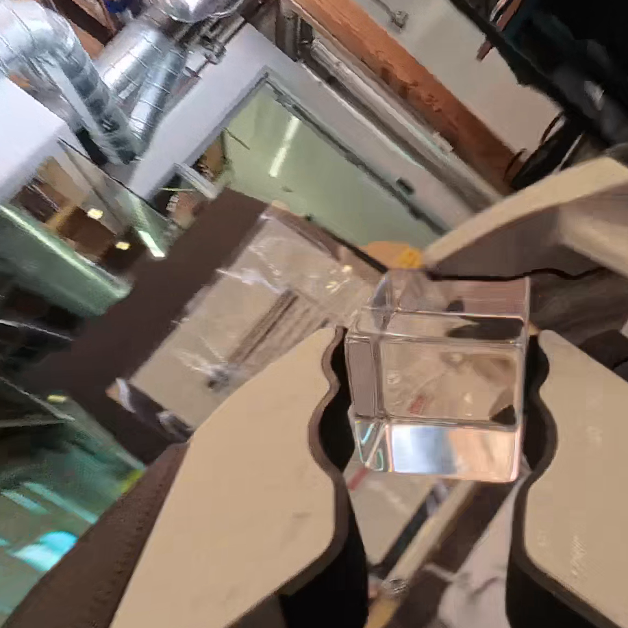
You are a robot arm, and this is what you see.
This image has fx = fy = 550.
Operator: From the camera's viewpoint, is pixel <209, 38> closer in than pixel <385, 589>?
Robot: no
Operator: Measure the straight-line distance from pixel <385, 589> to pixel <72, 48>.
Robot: 2.983 m
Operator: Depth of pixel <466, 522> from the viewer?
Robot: 0.794 m
